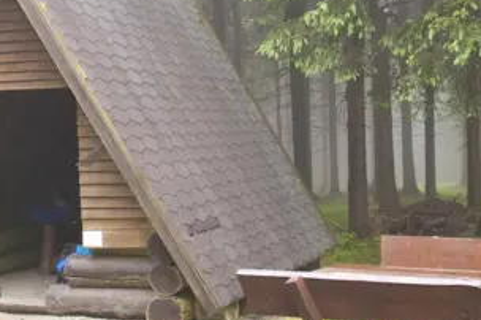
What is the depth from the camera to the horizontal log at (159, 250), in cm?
835.2
